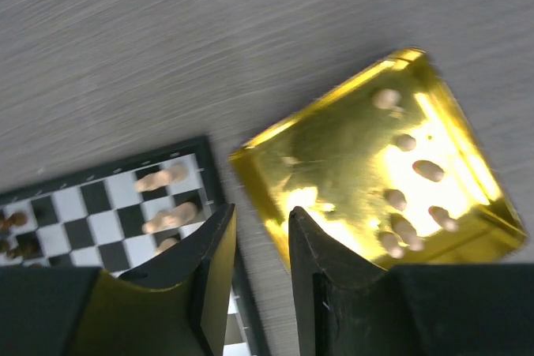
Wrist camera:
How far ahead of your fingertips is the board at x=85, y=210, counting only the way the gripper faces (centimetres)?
10.9 centimetres
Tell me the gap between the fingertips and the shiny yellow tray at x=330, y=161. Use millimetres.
171 millimetres
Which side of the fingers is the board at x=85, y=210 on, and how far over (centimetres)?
18.0 centimetres left
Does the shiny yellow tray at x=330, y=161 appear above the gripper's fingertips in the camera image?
yes
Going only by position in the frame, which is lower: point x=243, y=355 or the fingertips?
point x=243, y=355
